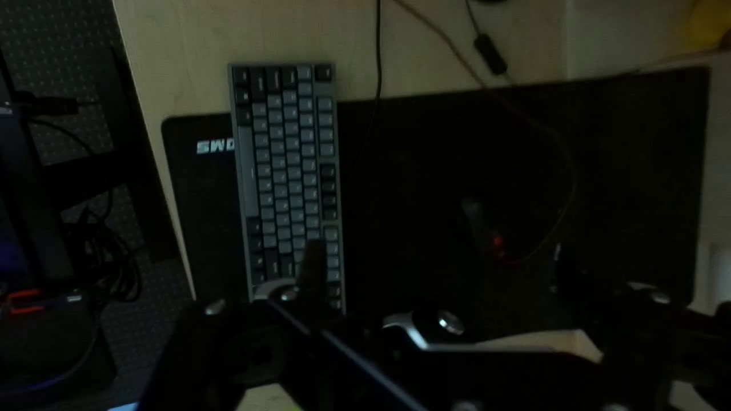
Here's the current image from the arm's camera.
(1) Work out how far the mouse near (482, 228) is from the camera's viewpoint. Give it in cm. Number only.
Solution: 59.9
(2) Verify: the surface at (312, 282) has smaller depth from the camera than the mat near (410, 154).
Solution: yep
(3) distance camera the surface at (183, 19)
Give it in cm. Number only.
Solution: 50.2
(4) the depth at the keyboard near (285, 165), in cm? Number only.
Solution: 53.3
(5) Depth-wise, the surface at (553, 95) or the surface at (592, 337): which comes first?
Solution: surface at (592, 337)
